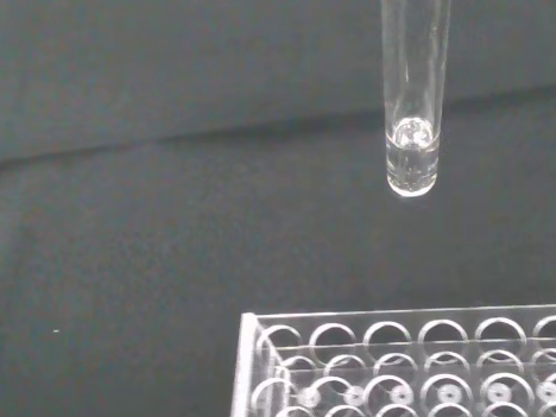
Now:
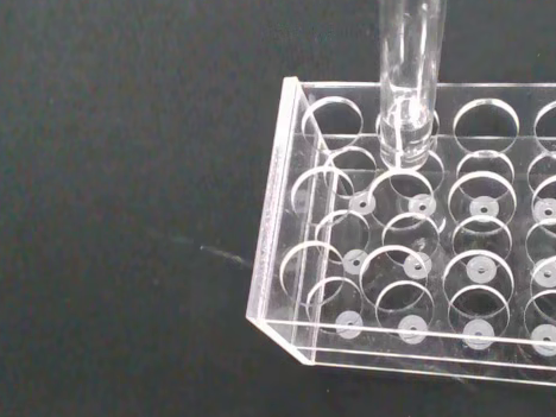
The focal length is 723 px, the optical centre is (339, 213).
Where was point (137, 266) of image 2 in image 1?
out of view
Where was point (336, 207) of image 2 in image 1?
[290, 405]
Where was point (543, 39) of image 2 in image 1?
[441, 260]
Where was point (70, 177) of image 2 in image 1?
[72, 394]
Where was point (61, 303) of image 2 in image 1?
out of view
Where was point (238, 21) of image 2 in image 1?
[207, 257]
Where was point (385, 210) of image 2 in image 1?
[329, 405]
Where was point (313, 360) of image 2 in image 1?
out of view
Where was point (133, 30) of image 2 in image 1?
[123, 268]
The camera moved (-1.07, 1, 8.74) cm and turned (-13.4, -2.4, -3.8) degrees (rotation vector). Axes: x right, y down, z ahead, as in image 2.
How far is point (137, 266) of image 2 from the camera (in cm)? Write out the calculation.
In image 1: out of view, so can't triangulate
Estimated depth ≈ 30.2 cm
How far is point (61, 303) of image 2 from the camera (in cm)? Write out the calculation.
In image 1: out of view, so can't triangulate
Estimated depth ≈ 30.2 cm
